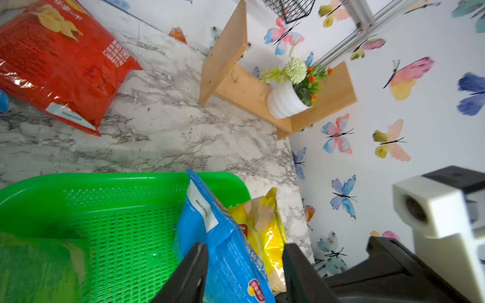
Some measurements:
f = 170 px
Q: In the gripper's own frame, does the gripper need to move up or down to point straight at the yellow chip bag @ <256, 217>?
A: down
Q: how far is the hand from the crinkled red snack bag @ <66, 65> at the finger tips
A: 37.3 cm
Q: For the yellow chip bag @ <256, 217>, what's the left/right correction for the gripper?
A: right by 2.1 cm
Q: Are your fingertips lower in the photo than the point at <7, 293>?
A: no
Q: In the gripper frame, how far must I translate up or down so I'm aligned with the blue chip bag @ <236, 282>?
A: down by 8.3 cm
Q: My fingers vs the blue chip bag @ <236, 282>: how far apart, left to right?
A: left by 0.8 cm
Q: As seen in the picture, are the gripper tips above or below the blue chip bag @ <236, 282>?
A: above
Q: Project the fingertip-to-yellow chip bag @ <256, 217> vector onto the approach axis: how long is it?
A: 15.6 cm
